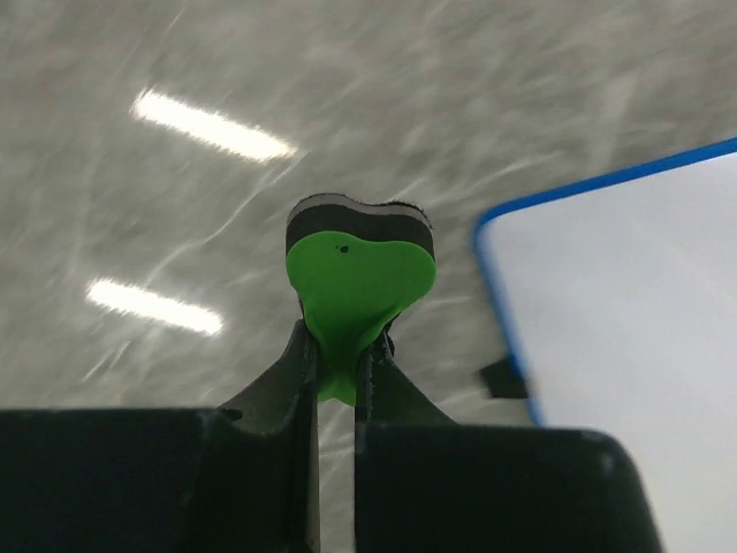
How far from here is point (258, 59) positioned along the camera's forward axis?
24.0 centimetres

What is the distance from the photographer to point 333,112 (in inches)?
9.95

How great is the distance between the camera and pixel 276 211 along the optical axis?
259mm

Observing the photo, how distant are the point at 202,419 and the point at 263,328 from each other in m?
0.242

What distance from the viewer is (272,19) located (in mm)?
237

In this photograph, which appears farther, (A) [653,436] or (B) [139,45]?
(A) [653,436]

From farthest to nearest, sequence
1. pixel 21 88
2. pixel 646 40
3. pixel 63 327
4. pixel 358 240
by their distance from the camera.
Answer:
pixel 646 40, pixel 63 327, pixel 21 88, pixel 358 240

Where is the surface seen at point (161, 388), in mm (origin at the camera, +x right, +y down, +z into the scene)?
(-123, 65, 268)

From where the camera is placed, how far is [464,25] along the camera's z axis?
0.840ft

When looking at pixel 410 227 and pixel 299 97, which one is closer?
pixel 410 227

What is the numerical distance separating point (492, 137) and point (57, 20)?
0.238m

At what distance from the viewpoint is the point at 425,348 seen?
0.295m

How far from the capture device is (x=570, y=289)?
25.2 cm

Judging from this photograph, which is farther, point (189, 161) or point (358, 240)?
point (189, 161)

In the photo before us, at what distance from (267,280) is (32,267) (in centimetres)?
12.5

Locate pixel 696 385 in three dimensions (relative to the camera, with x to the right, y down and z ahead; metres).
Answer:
(0.177, 0.057, 0.239)

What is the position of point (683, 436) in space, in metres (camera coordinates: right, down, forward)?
(0.182, 0.090, 0.256)

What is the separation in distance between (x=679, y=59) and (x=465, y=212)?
17.1 centimetres

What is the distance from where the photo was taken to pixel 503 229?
25.8 centimetres

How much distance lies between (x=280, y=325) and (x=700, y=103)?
0.310 meters

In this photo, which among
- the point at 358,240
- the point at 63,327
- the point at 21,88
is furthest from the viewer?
the point at 63,327

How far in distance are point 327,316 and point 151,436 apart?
87mm

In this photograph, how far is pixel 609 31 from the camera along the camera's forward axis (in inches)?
10.74
